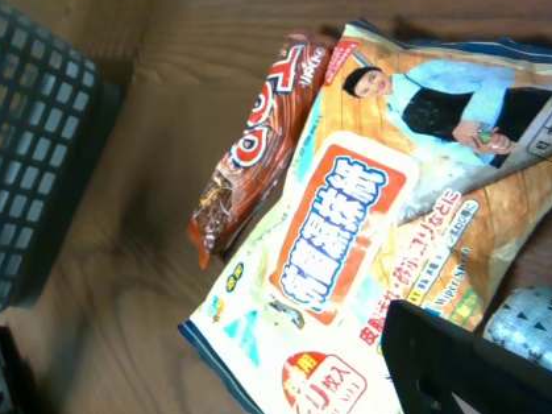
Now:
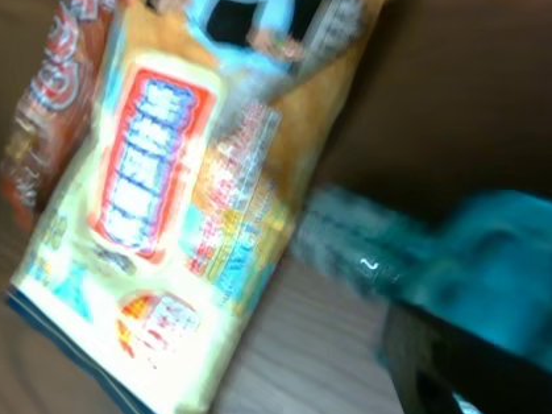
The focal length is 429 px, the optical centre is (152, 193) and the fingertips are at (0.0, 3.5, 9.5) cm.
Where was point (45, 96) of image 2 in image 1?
[234, 153]
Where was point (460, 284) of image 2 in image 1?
out of view
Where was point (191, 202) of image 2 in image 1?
[369, 272]
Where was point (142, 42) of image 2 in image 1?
[337, 120]
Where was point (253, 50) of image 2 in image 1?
[454, 139]
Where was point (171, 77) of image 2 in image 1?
[363, 155]
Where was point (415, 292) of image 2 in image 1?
out of view
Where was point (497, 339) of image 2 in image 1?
out of view
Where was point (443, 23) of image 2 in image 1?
out of view
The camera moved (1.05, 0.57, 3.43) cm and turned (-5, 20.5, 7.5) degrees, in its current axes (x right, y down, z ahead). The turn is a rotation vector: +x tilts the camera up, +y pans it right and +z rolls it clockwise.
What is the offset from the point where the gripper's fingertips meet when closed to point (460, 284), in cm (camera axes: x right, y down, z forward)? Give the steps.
Same point in image 1: out of view, so can't triangulate
Depth by eye ≈ 12.2 cm
Right of the camera = (x − centre x) × depth / focal length = (460 − 152) × 12.2 / 429 = 8.8 cm
Down from the camera = (y − centre y) × depth / focal length = (284 − 193) × 12.2 / 429 = 2.6 cm
From the fingertips = (right, down, depth) − fingertips = (8.8, 2.6, 12.2) − (0.0, 3.5, 9.5) = (8.8, -0.9, 2.7) cm
Is that point where the fingertips would close? no
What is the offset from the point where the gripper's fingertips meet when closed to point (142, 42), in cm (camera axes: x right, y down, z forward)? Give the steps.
Same point in image 1: (337, 120)
Lens distortion: small
Without the rotation = (337, 120) rotated by (5, -20.5, -7.5) degrees = (163, 75)
Disparity in y = 75 − 42 = 33 px
Pixels from centre = 75 − 193 = -118 px
Depth = (focal length × move down − pixels from centre × move ahead) / disparity = (429 × 0.57 − (-118) × 3.43) / 33 = (244.53 − (-404.74)) / 33 = 649.27 / 33 = 19.7 cm
Right of the camera = (x − centre x) × depth / focal length = (142 − 152) × 19.7 / 429 = -0.5 cm
Down from the camera = (y − centre y) × depth / focal length = (42 − 193) × 19.7 / 429 = -6.9 cm
From the fingertips = (right, down, depth) − fingertips = (-0.5, -6.9, 19.7) − (0.0, 3.5, 9.5) = (-0.5, -10.4, 10.2) cm
Is that point where the fingertips would close? no
